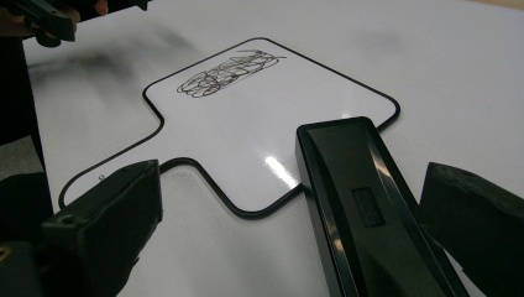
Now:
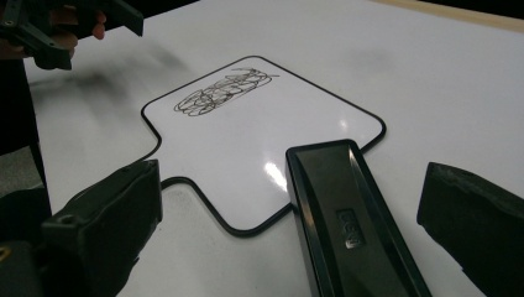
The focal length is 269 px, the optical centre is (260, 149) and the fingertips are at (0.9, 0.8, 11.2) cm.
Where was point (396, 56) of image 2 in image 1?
[407, 38]
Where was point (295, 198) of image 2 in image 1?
[308, 177]
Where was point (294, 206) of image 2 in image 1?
[306, 186]
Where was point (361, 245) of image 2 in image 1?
[380, 225]
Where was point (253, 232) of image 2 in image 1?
[262, 213]
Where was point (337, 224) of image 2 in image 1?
[354, 203]
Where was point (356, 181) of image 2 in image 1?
[373, 159]
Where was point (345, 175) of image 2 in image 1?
[360, 153]
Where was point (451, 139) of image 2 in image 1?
[469, 121]
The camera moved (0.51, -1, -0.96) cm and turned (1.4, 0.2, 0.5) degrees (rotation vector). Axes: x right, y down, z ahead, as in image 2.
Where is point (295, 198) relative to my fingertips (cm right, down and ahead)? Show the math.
Match in image 1: (308, 177)
Lens distortion: small
With the camera's turn undone = (308, 177) rotated by (-1.4, -0.2, -0.5) degrees = (307, 183)
Shift in y = 183 − 198 = -15 px
Pixels from centre = 183 − 149 = 34 px
Depth = (focal length × move down − pixels from centre × move ahead) / shift = (269 × (-1) − 34 × (-0.96)) / (-15) = (-269 − (-32.64)) / (-15) = -236.36 / (-15) = 15.8 cm
Right of the camera = (x − centre x) × depth / focal length = (295 − 260) × 15.8 / 269 = 2.1 cm
Down from the camera = (y − centre y) × depth / focal length = (198 − 149) × 15.8 / 269 = 2.9 cm
Offset = (right, down, depth) − fingertips = (2.1, 2.9, 15.8) − (0.9, 0.8, 11.2) = (1.2, 2.1, 4.6) cm
If I closed now, would that point be between the fingertips? no
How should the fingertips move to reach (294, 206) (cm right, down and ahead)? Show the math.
Match in image 1: (306, 186)
Lens distortion: small
With the camera's turn undone = (306, 186) rotated by (-1.4, -0.2, -0.5) degrees = (306, 192)
Shift in y = 192 − 206 = -14 px
Pixels from centre = 192 − 149 = 43 px
Depth = (focal length × move down − pixels from centre × move ahead) / shift = (269 × (-1) − 43 × (-0.96)) / (-14) = (-269 − (-41.28)) / (-14) = -227.72 / (-14) = 16.3 cm
Right of the camera = (x − centre x) × depth / focal length = (294 − 260) × 16.3 / 269 = 2.1 cm
Down from the camera = (y − centre y) × depth / focal length = (206 − 149) × 16.3 / 269 = 3.5 cm
Offset = (right, down, depth) − fingertips = (2.1, 3.5, 16.3) − (0.9, 0.8, 11.2) = (1.2, 2.7, 5.1) cm
If I closed now, would that point be between the fingertips? no
